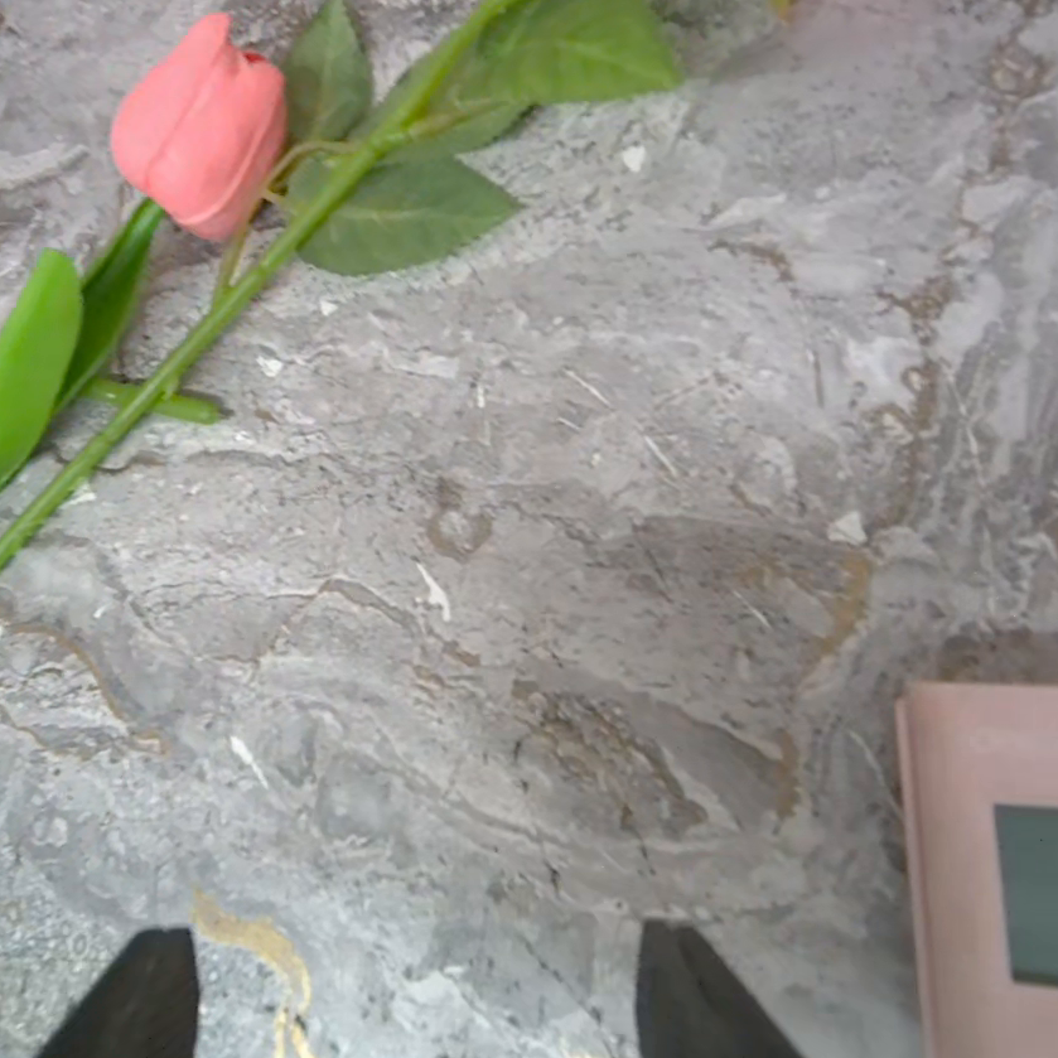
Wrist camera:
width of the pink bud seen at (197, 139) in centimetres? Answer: Probably around 4.2 cm.
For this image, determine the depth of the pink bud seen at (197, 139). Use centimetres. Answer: Looks like 19.5 cm.
